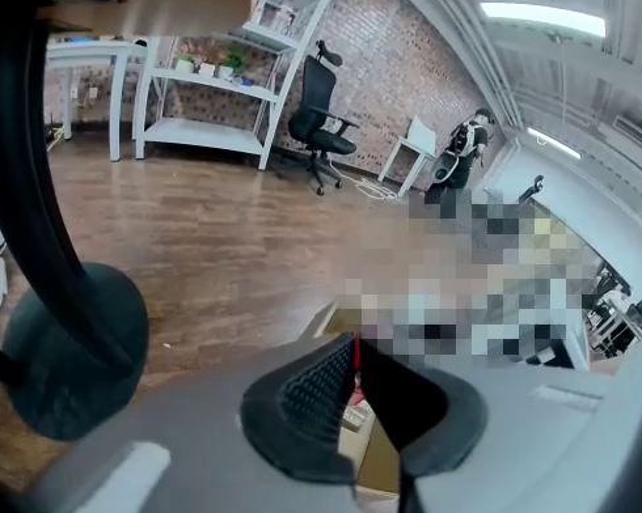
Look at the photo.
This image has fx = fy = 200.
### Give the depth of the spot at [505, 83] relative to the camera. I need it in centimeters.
about 158.5 centimeters

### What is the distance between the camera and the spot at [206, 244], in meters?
about 0.816 meters

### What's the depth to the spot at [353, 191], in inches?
about 77.1 inches

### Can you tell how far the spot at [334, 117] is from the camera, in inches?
about 47.8 inches

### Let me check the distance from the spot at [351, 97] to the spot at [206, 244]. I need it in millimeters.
about 2176 millimeters

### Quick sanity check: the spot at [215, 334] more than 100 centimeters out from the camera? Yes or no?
no

